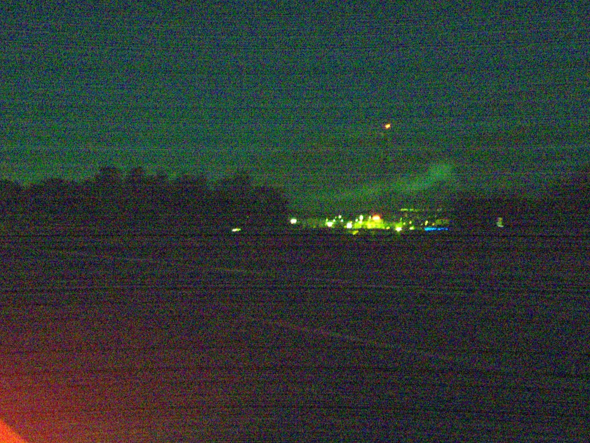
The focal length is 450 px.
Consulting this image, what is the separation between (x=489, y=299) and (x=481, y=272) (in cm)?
184

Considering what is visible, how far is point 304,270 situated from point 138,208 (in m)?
53.3

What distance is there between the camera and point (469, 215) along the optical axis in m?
34.8

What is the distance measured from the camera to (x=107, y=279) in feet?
37.9

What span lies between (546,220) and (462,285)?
888 inches

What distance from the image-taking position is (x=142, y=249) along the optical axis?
1832cm

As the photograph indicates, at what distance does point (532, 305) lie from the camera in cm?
784

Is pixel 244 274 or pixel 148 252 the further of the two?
pixel 148 252

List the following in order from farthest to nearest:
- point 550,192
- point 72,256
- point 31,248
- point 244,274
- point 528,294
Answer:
point 550,192 > point 31,248 > point 72,256 > point 244,274 > point 528,294

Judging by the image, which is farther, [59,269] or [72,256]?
[72,256]

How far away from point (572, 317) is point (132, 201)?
61.1 metres

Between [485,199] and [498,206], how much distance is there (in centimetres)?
222

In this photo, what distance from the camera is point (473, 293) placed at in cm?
918

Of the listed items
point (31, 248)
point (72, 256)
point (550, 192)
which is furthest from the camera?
point (550, 192)

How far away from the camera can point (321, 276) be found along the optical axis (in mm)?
11993

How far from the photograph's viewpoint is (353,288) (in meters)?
9.77

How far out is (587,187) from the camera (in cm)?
2791

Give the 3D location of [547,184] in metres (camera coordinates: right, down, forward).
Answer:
(15.96, -2.30, 29.20)

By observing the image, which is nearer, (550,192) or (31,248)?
(31,248)

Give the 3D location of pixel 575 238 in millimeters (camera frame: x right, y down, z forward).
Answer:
(14500, 864, 24050)

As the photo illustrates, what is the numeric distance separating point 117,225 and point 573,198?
52524 mm

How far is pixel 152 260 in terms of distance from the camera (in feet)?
56.9

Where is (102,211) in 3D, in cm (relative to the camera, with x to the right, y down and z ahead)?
(-3004, -153, 6759)
